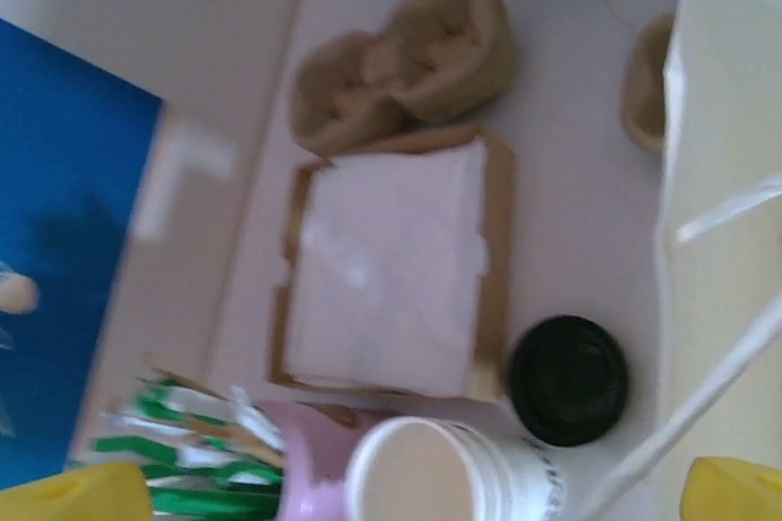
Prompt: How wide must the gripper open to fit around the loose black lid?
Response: 8.9 centimetres.

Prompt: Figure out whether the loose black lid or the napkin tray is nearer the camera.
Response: The loose black lid.

